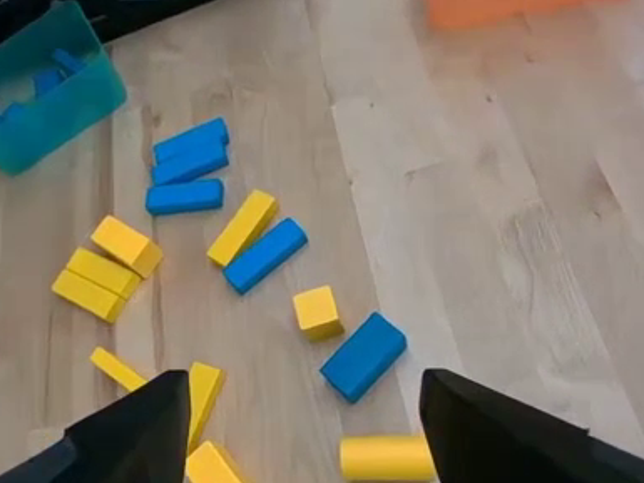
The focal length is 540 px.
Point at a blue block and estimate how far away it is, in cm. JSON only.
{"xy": [377, 343], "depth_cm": 38.8}
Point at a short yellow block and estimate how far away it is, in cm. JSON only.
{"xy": [116, 236], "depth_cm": 49.9}
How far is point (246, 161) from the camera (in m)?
0.523
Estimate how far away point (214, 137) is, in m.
0.528
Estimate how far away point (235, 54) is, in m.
0.586
